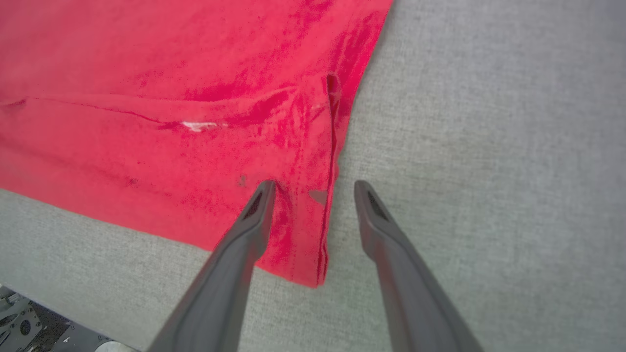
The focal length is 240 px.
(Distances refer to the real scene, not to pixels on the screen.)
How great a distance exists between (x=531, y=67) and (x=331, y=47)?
0.350 feet

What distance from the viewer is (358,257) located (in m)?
0.12

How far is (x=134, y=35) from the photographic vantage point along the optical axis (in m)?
0.15

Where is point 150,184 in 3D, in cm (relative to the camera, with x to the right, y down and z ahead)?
(-9.5, 0.8, 14.0)

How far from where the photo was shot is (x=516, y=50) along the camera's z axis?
12.4 cm

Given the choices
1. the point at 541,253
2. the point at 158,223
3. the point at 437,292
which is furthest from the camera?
the point at 158,223

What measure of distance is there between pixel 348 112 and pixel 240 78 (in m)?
0.07

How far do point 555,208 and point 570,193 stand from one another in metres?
0.01

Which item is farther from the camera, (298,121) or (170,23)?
(170,23)

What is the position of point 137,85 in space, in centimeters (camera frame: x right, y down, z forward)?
(-10.9, -5.4, 14.6)

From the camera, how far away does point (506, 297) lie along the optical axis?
0.11m

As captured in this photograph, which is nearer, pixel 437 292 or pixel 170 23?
pixel 437 292

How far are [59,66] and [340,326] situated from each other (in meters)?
0.25

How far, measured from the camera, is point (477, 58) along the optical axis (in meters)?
0.12

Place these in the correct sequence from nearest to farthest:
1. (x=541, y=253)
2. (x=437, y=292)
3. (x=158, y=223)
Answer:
(x=437, y=292)
(x=541, y=253)
(x=158, y=223)

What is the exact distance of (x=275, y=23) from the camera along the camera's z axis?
0.14m

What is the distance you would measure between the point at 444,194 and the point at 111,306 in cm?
21.2

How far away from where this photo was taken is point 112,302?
14.7cm

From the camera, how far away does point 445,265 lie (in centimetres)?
11.6

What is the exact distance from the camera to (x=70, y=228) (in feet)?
0.49

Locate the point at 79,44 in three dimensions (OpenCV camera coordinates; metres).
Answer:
(-0.160, -0.087, 0.156)

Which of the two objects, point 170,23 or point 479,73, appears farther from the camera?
point 170,23

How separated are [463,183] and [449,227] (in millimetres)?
23
